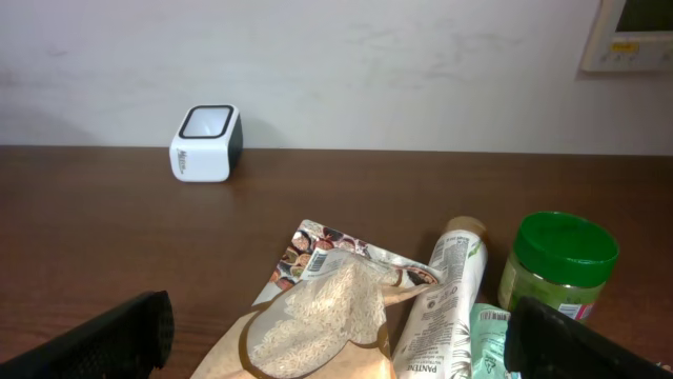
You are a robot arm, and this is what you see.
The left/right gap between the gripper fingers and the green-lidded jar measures 159 mm right.
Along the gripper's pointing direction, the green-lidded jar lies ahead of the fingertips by 124 mm.
